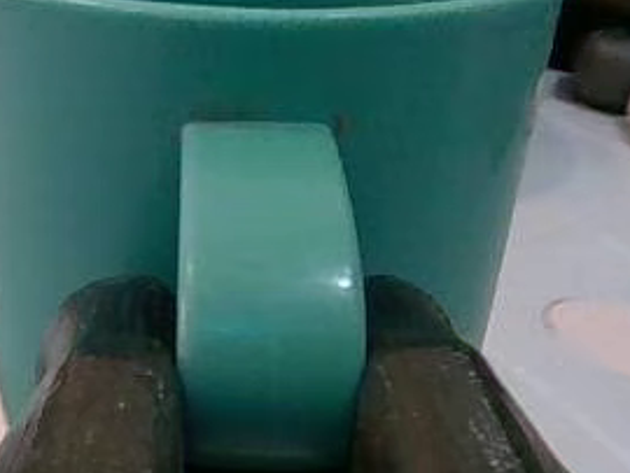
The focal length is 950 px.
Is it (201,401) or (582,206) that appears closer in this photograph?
(201,401)

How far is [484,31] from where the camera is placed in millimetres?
104

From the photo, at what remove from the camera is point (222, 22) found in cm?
9.2

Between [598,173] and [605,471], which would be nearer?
[605,471]

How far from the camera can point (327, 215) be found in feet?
0.272

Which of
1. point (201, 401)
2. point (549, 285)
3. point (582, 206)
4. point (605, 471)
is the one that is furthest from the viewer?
point (582, 206)

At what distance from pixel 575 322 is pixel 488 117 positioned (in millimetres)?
199

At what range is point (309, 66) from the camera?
0.095 meters

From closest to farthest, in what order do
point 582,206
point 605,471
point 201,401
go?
point 201,401 → point 605,471 → point 582,206

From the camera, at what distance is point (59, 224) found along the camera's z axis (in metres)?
0.108

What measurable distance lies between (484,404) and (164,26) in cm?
4.7

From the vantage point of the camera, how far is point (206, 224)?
3.19 inches

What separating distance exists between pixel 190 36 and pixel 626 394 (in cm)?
20.6

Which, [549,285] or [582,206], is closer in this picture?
[549,285]

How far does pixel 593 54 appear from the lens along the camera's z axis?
549 mm

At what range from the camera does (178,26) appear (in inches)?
3.62

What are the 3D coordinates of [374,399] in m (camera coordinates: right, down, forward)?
(0.004, 0.012, 0.073)

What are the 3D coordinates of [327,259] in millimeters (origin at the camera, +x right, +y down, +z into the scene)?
(1, 2, 79)

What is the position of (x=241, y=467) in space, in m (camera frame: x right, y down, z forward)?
(-0.006, 0.019, 0.077)

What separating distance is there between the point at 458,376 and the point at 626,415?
7.71 inches

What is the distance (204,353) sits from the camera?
74mm

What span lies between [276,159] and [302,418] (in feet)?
0.087
